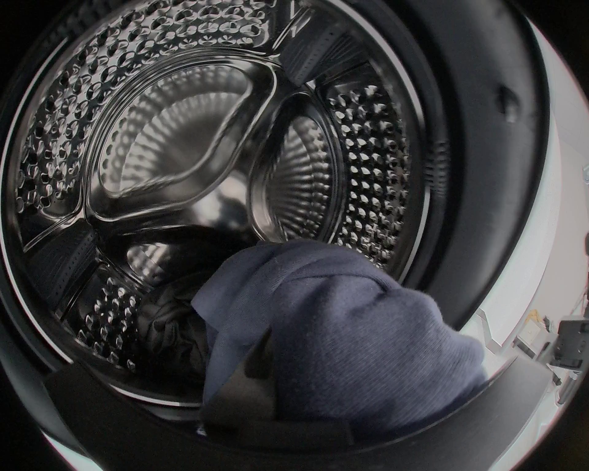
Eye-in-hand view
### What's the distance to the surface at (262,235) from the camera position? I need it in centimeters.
27.1 cm

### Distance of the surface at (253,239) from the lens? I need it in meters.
0.267 m

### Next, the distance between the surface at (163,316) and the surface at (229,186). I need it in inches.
7.9 in

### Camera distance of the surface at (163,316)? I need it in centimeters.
15.2 cm

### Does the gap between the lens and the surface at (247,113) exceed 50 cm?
nope

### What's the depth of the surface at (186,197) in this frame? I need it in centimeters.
20.0 cm

